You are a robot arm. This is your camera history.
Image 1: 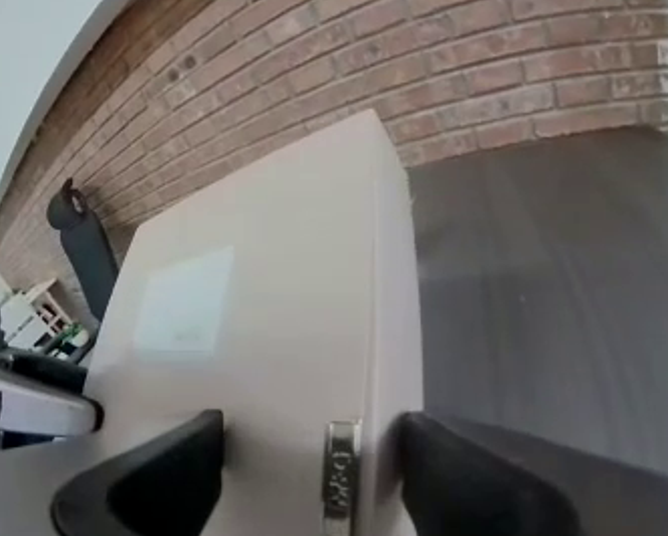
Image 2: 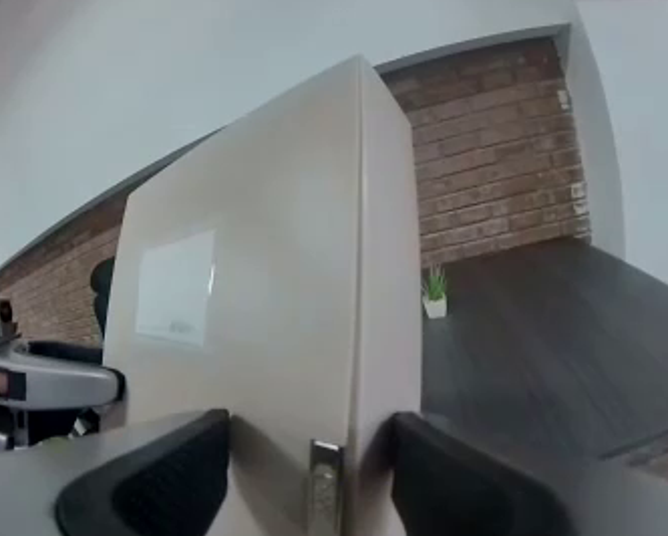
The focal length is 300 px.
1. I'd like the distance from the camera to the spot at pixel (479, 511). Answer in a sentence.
The distance between the camera and the spot at pixel (479, 511) comes out to 5.1cm.
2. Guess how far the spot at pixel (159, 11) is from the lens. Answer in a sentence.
From the viewpoint of this photo, the spot at pixel (159, 11) is 79.5cm away.
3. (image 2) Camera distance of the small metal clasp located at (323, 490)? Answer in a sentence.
The depth of the small metal clasp located at (323, 490) is 7.7cm.
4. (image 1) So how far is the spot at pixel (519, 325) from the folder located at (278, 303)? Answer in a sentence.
The straight-line distance between the spot at pixel (519, 325) and the folder located at (278, 303) is 26.3cm.
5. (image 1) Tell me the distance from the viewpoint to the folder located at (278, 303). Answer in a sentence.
Measured from the camera, the folder located at (278, 303) is 10.6cm away.
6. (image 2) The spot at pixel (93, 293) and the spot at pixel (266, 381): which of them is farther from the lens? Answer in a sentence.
Depth comparison of the spot at pixel (93, 293) and the spot at pixel (266, 381): the farther is the spot at pixel (93, 293).
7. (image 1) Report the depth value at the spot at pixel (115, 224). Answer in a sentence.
Measured from the camera, the spot at pixel (115, 224) is 113.8cm away.
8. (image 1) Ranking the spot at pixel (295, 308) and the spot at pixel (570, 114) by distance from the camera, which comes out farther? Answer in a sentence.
Measured from the camera, the farther of the spot at pixel (295, 308) and the spot at pixel (570, 114) is the spot at pixel (570, 114).
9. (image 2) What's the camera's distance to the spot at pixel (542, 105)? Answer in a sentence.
The estimated depth of the spot at pixel (542, 105) from the camera is 83.3cm.
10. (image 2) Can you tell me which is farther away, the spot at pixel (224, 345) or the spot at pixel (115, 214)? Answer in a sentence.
Looking at the spot at pixel (224, 345) and the spot at pixel (115, 214), the one further back is the spot at pixel (115, 214).
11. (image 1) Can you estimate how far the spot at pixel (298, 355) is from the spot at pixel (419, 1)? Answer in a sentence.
distance from the spot at pixel (419, 1) to the spot at pixel (298, 355) is roughly 67.0cm
